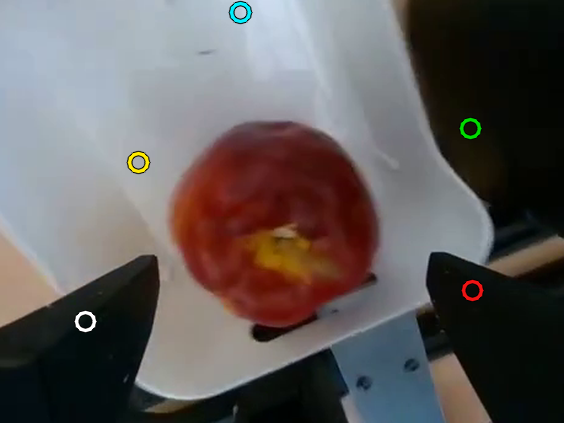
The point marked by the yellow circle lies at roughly 189mm from the camera.
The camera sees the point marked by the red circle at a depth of 90mm.
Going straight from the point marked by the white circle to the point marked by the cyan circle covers 150mm.
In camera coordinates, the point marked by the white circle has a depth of 69mm.
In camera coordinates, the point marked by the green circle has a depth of 195mm.
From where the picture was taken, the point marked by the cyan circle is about 173mm away.
